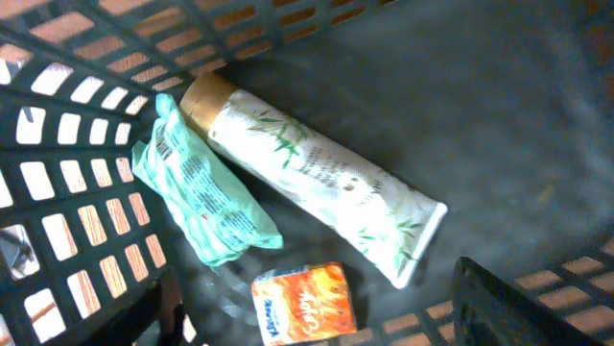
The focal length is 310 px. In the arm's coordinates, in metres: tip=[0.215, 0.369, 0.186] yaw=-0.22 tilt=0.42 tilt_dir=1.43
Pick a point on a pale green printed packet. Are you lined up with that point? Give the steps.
Pale green printed packet: pixel (223, 220)
Spot straight below the gripper: (313, 211)
Error right in the image: about -0.061 m
Error up in the image: about -0.003 m
Image right, in the arm's axes = (cos(yaw), sin(yaw)) = (cos(-0.22), sin(-0.22)) = (0.976, -0.218)
Image up, in the arm's axes = (-sin(yaw), cos(yaw)) = (0.218, 0.976)
Move = error right * image right + error up * image up = -0.061 * (0.976, -0.218) + (-0.003) * (0.218, 0.976) = (-0.060, 0.010) m
New position = tip + move = (0.215, 0.369) + (-0.060, 0.010) = (0.155, 0.379) m
Length of the move = sqrt((-0.060)^2 + 0.010^2) = 0.061 m
Lined up (within 0.02 m)? 0.061 >= 0.02, so no
